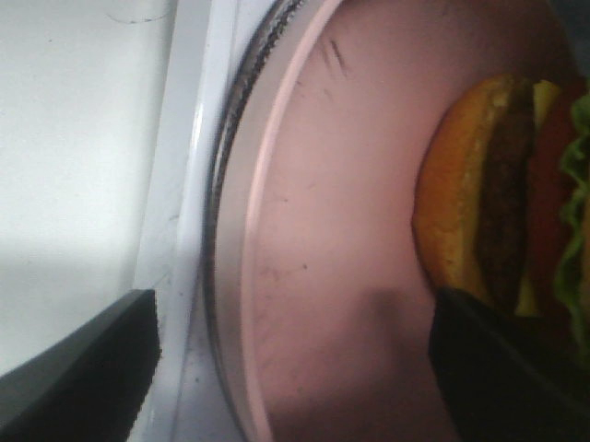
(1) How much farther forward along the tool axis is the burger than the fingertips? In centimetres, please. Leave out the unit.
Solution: 3.7
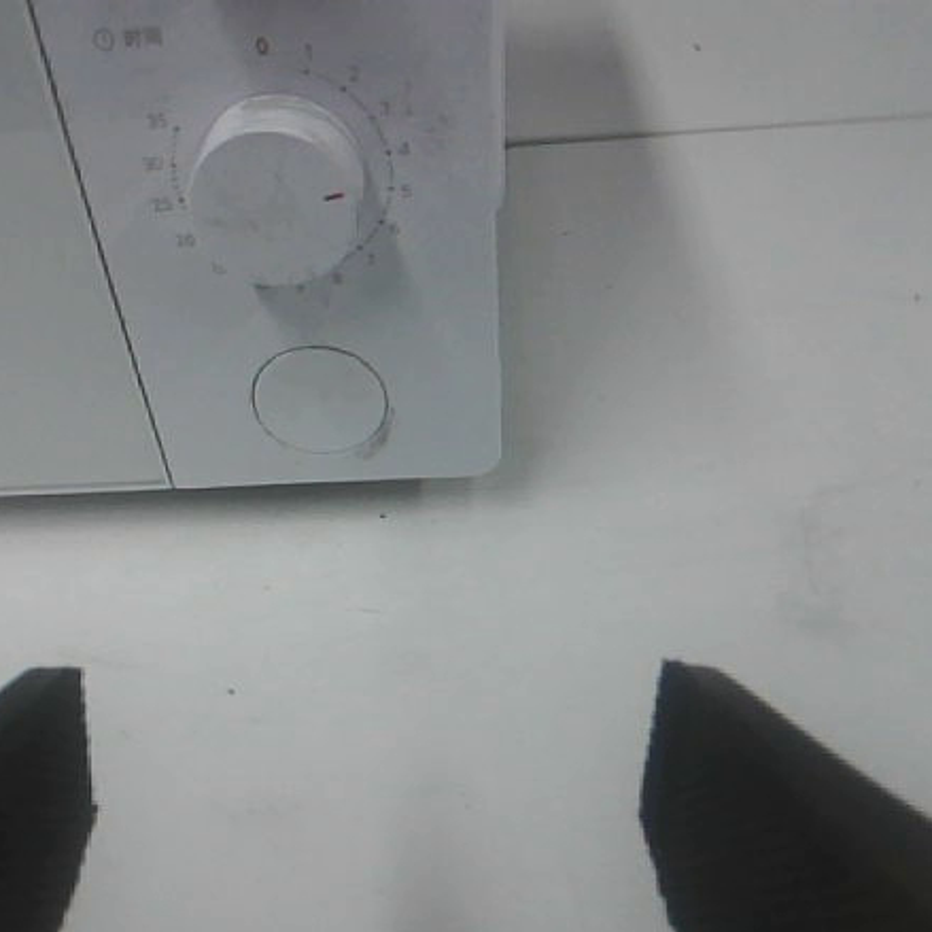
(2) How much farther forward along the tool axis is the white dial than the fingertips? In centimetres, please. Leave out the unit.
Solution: 12.4
